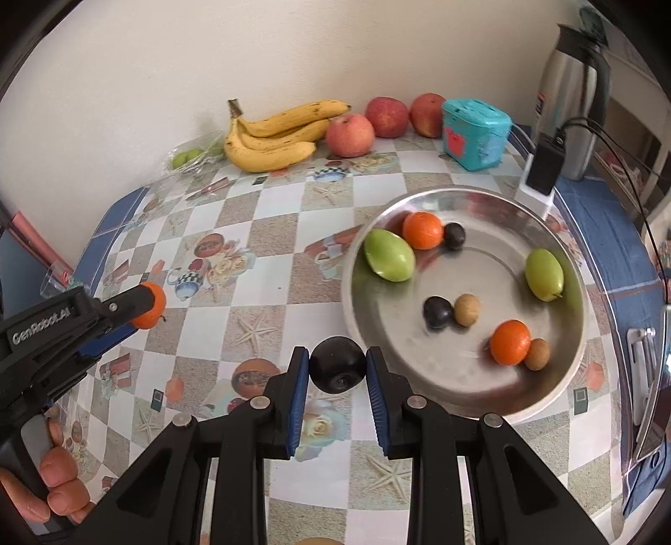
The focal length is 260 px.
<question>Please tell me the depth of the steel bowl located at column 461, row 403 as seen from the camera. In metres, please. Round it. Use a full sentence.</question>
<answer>The distance between the lens and the steel bowl located at column 461, row 403 is 0.17 m.</answer>
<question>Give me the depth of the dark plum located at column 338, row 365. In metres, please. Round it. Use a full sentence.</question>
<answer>Along the camera's viewing axis, the dark plum located at column 338, row 365 is 0.11 m out.</answer>
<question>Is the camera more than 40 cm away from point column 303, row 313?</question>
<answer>nope</answer>
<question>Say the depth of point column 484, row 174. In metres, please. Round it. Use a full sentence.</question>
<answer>Measured from the camera, point column 484, row 174 is 0.29 m away.</answer>
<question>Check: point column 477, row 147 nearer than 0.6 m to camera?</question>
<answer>yep</answer>
